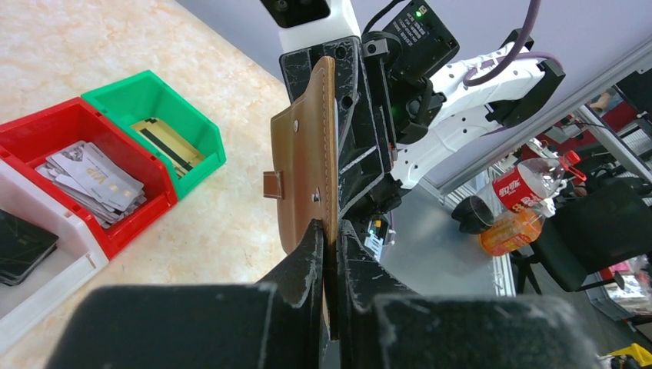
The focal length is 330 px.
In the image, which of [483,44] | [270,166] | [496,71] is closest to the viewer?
[496,71]

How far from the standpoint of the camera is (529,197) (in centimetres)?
80.0

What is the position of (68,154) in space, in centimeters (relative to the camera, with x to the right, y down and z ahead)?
(-34.4, -4.0, 43.0)

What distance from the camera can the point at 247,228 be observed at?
1.841 feet

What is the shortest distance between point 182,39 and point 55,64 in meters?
0.27

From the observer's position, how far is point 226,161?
614 millimetres

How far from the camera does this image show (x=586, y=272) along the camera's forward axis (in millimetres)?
2401

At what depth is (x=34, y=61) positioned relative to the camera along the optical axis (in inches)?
19.94

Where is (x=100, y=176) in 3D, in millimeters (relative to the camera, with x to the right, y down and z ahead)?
(-308, -11, 438)

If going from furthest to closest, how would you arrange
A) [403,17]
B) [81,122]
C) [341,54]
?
[81,122]
[403,17]
[341,54]

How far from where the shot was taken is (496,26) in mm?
705

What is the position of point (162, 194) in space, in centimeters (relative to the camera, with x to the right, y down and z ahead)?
(-23.4, 1.3, 45.8)

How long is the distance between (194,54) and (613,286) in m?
4.11

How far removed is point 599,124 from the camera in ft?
2.98

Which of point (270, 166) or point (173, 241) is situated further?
point (270, 166)

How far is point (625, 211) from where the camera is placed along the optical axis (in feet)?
7.65

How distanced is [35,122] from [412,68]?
43.2 centimetres

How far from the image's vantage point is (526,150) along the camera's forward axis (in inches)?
51.74

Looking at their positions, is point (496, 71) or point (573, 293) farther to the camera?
point (573, 293)

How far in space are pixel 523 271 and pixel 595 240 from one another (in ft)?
1.79

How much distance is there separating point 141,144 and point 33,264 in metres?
0.18

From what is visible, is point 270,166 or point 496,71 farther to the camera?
point 270,166

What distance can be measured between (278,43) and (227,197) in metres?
0.49
